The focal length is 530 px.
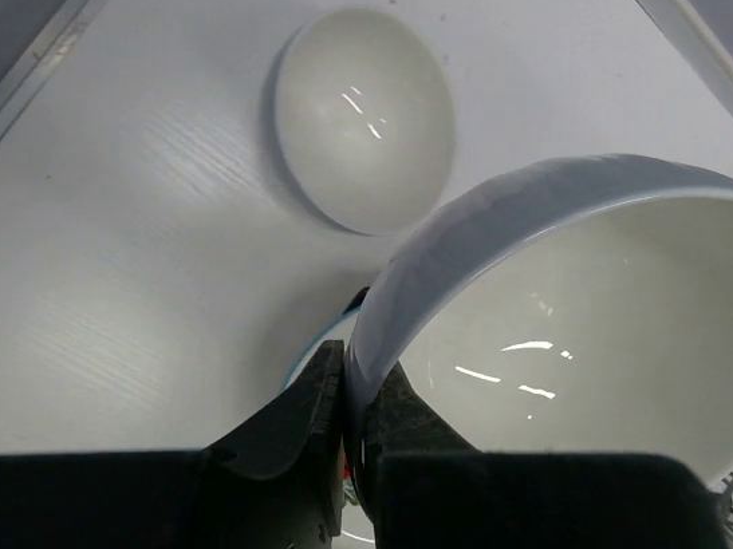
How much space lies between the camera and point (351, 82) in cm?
35.6

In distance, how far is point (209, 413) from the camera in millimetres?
360

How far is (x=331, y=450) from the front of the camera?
0.288 feet

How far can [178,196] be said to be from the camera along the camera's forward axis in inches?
13.38

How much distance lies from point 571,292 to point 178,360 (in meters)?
0.27

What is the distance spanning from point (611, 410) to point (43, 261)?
0.33 meters

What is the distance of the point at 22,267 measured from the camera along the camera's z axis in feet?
1.06

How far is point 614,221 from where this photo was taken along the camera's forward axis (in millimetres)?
140

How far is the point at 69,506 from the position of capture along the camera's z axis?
3.1 centimetres

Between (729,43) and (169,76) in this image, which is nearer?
(169,76)

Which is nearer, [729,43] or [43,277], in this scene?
[43,277]

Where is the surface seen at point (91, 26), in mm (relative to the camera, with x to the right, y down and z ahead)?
(-162, -147, 319)

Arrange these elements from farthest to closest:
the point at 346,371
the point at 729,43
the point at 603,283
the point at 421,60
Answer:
the point at 729,43 → the point at 421,60 → the point at 603,283 → the point at 346,371

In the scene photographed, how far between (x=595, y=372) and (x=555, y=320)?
22 mm

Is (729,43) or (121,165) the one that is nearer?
(121,165)

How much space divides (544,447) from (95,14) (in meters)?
0.34

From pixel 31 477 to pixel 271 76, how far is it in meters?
0.34

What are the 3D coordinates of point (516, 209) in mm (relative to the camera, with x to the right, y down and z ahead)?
(29, -13, 101)

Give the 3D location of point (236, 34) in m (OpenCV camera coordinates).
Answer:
(-0.082, -0.151, 0.337)

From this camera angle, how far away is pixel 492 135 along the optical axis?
38.4 centimetres

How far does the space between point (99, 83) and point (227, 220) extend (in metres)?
0.11

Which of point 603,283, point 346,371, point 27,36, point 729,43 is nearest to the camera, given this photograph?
point 346,371

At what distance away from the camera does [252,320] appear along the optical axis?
1.181 ft
